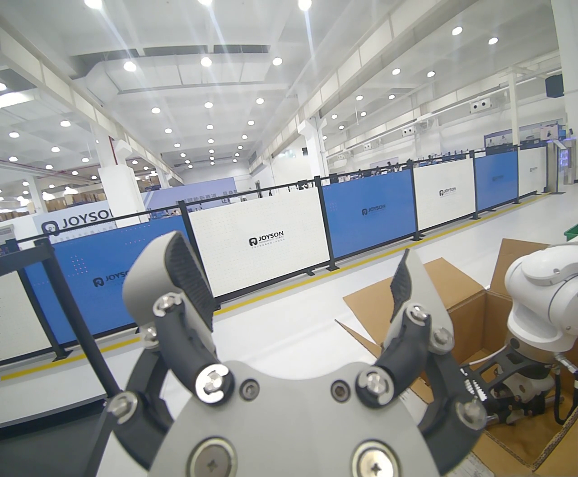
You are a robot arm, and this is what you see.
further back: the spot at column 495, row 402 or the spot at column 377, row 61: The spot at column 377, row 61.
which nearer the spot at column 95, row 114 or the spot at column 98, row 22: The spot at column 98, row 22.
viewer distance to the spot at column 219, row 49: 729 cm.
